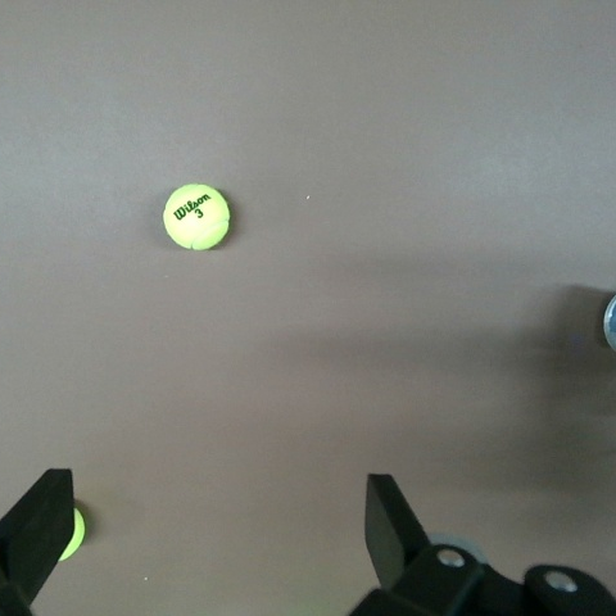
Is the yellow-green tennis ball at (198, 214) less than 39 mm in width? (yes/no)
No.
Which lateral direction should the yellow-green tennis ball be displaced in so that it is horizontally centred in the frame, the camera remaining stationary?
Right.
